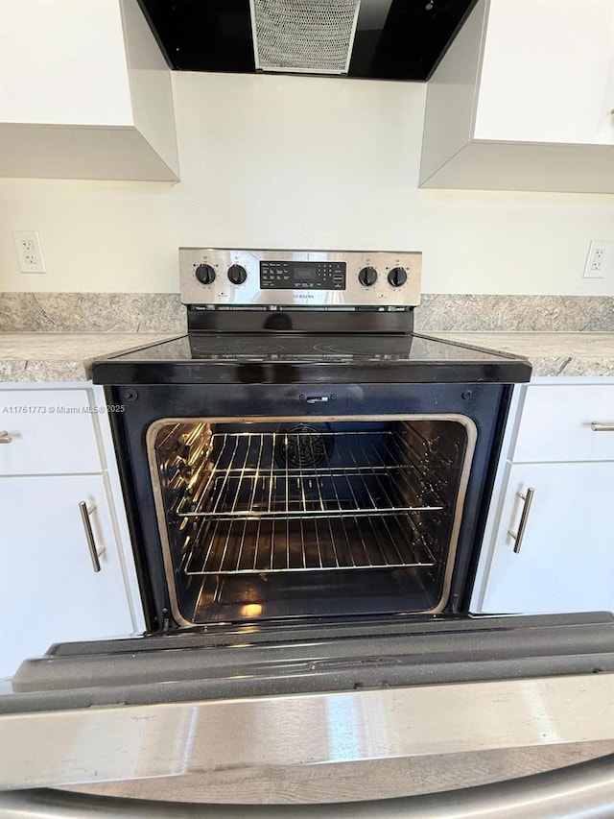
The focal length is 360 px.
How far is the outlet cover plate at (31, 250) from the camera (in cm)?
115.8
